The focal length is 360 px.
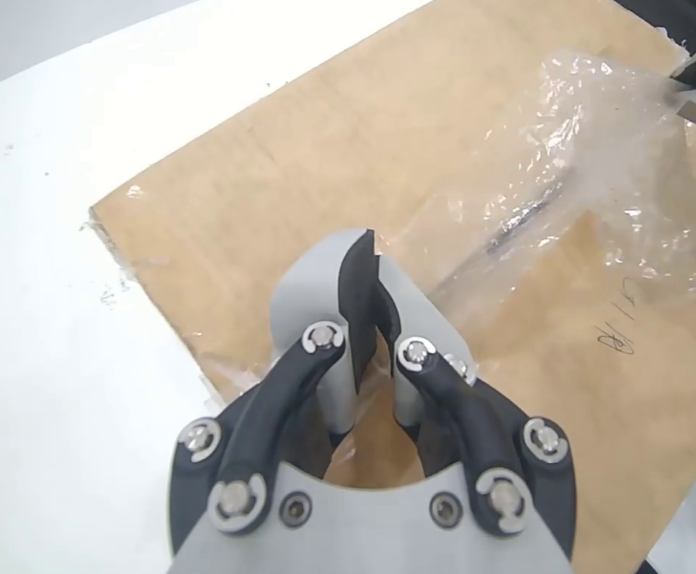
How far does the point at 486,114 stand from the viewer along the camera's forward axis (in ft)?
0.527

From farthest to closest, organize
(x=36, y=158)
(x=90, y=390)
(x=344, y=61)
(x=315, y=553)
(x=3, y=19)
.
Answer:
(x=3, y=19)
(x=36, y=158)
(x=90, y=390)
(x=344, y=61)
(x=315, y=553)

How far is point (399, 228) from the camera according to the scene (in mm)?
147

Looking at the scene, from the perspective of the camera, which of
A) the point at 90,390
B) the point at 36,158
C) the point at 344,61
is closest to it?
the point at 344,61

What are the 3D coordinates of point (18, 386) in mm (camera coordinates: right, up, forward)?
(-258, -78, 286)

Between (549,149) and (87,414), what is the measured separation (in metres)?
0.359

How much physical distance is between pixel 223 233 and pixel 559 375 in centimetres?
14.6

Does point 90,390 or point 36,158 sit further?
point 36,158

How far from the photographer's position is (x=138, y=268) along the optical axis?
142mm

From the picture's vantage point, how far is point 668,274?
14.6cm

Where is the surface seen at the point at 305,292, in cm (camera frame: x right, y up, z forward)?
(-1.1, -0.1, 9.7)

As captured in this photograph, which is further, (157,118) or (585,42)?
(157,118)

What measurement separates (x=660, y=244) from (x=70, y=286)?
0.408m

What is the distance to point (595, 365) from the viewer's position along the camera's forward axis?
136mm

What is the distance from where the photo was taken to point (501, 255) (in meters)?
0.145

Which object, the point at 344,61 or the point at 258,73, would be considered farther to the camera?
the point at 258,73

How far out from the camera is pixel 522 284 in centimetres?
14.3

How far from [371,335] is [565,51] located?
0.617 ft

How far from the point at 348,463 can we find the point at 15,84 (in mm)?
492

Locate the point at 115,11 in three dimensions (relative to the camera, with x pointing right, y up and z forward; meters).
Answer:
(-0.795, 0.927, 1.126)

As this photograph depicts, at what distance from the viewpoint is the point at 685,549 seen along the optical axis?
0.502m

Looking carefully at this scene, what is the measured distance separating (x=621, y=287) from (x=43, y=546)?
15.97 inches

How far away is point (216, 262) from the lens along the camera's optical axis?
14.3 centimetres
